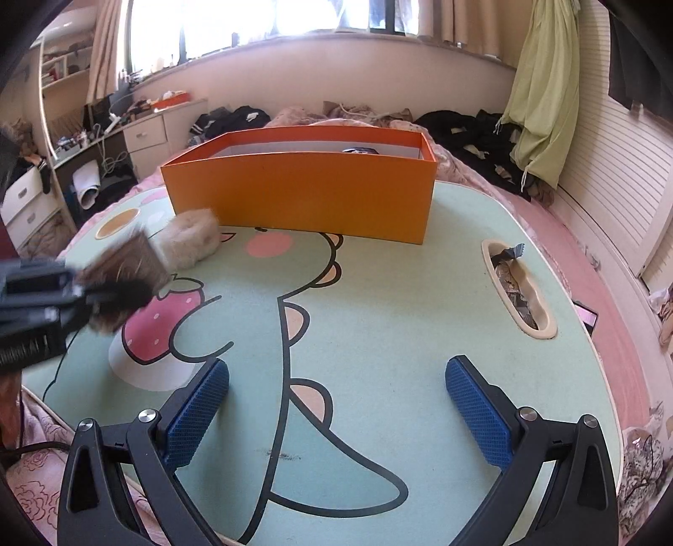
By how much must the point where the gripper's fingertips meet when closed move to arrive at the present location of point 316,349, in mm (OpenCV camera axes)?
(-15, 0, 10)

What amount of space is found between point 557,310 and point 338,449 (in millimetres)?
194

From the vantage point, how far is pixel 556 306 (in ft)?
0.53

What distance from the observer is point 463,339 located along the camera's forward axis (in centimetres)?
14.4

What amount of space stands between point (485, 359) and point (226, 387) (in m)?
0.14

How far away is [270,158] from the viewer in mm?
172

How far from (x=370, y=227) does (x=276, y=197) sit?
0.08m

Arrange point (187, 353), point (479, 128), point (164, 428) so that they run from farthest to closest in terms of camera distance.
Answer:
point (479, 128) > point (187, 353) > point (164, 428)

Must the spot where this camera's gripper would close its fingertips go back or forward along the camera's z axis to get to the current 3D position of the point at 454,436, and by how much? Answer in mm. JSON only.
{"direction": "back", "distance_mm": 26}

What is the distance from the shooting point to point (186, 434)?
64mm

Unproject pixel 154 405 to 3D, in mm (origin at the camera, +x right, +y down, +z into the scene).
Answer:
(-100, 66, 101)

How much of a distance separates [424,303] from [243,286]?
0.403ft

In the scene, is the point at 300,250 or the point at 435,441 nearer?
the point at 435,441

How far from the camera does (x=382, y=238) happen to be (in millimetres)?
211

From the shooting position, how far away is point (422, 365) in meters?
0.13

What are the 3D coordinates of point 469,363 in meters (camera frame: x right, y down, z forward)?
(0.057, 0.036, 0.101)

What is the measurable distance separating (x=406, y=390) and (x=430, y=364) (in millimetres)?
22

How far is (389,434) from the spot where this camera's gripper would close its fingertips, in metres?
0.05

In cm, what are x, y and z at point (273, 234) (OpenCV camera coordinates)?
(-5.9, -4.3, 21.7)

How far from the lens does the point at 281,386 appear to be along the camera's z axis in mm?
122

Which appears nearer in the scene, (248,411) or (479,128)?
(248,411)

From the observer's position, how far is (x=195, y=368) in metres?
0.12

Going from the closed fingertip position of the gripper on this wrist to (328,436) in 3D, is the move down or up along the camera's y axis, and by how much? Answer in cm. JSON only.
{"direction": "down", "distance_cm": 3.4}

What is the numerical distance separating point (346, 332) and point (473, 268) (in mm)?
121

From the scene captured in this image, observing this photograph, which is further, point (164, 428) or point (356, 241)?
point (356, 241)

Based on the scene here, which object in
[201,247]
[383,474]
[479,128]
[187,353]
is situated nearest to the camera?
[383,474]

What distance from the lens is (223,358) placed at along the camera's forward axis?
13.0cm
